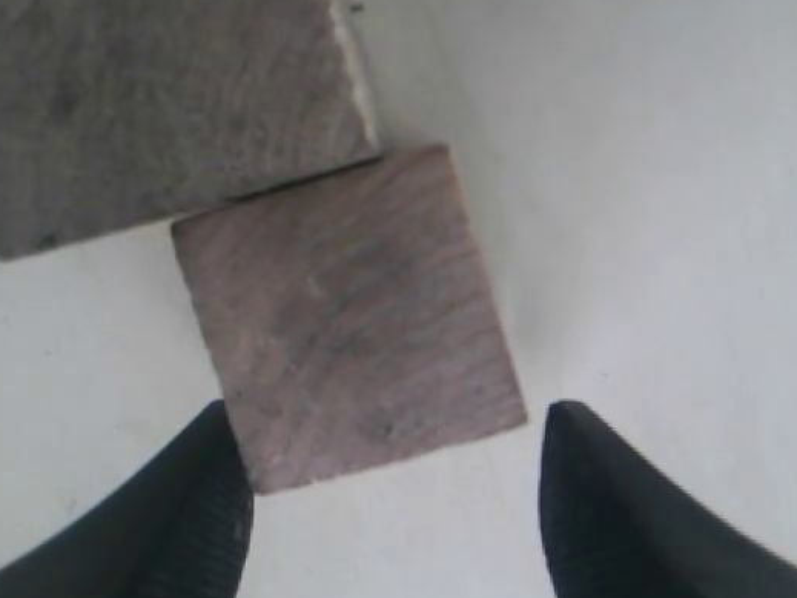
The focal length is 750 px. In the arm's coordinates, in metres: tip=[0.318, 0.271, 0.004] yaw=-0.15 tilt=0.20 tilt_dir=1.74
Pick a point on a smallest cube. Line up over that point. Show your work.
Smallest cube: at (350, 322)
Going straight down, the gripper lands at: (408, 402)
Error right in the picture: about -0.007 m
Error up in the picture: about 0.026 m
Picture right, in the arm's axes = (cos(yaw), sin(yaw)) = (cos(-0.15), sin(-0.15)) = (0.989, -0.149)
Picture up, in the arm's axes = (-sin(yaw), cos(yaw)) = (0.149, 0.989)
Move = error right * picture right + error up * picture up = -0.007 * (0.989, -0.149) + 0.026 * (0.149, 0.989) = (-0.003, 0.027) m
New position = tip + move = (0.318, 0.271) + (-0.003, 0.027) = (0.315, 0.298) m
Distance to move = sqrt((-0.003)^2 + 0.027^2) = 0.027 m
Lined up to begin with (within 0.02 m)? 0.027 >= 0.02, so no
